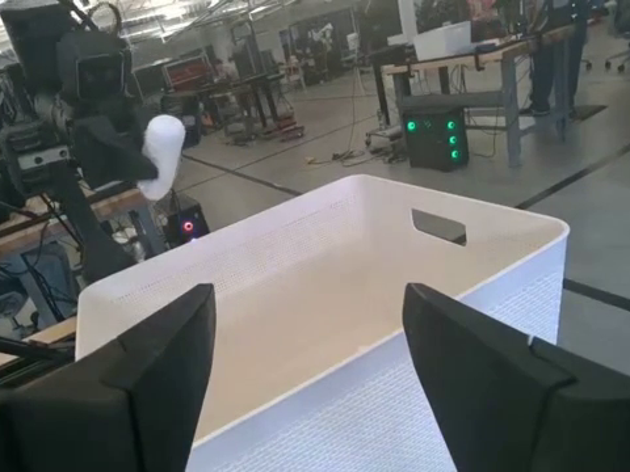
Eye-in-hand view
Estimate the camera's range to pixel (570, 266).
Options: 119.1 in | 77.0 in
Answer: 77.0 in
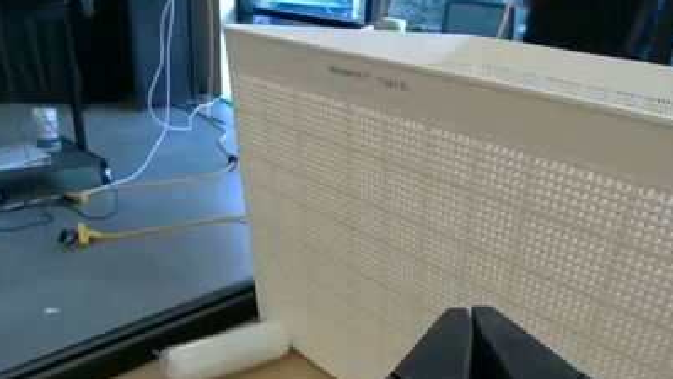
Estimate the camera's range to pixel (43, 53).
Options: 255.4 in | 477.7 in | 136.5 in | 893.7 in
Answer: 136.5 in
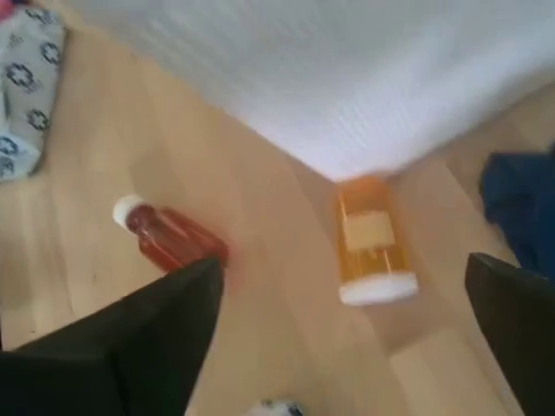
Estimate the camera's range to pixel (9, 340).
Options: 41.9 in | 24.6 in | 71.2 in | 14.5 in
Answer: 14.5 in
